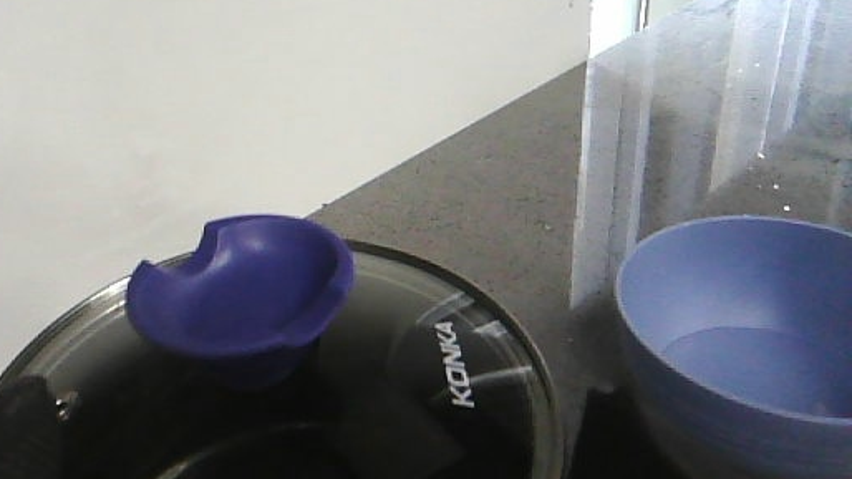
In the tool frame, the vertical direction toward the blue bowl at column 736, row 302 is down.
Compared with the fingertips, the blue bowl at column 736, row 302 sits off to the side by 23.0 cm right.
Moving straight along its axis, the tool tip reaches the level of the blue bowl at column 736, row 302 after 30.2 cm.
